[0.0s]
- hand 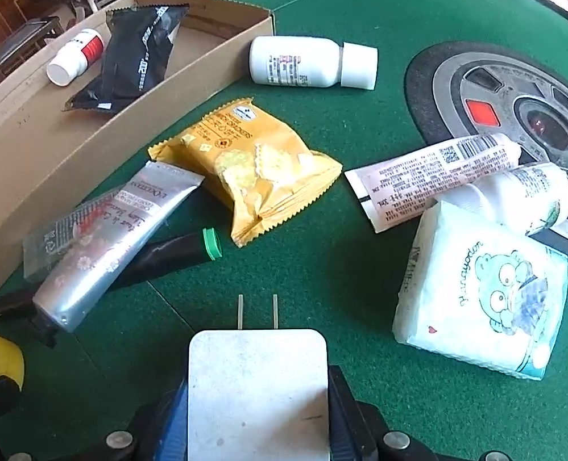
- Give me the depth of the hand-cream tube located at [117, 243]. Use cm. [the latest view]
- 14.0 centimetres
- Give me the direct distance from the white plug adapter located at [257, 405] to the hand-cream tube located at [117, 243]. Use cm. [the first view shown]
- 9.5 centimetres
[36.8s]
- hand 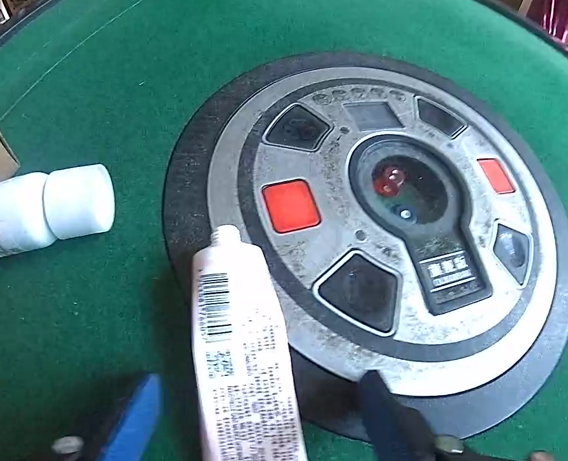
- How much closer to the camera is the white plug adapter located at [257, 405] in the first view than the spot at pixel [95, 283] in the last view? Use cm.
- 3.8 centimetres
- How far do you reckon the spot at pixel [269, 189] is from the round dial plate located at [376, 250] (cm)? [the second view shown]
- 5.2 centimetres
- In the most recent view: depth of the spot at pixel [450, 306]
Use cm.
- 13.1 centimetres
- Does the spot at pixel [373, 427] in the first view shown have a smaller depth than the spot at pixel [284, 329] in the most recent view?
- yes
